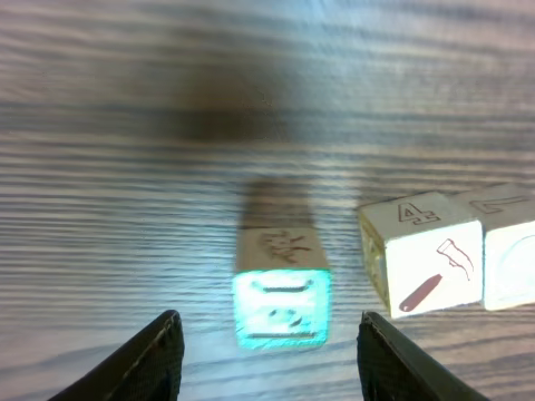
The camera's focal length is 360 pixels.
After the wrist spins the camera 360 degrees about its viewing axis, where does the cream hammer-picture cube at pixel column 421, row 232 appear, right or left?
right

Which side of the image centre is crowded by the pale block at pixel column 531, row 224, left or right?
right

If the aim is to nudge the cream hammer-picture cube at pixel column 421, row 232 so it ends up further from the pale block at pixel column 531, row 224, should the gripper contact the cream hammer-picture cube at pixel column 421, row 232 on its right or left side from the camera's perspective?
right

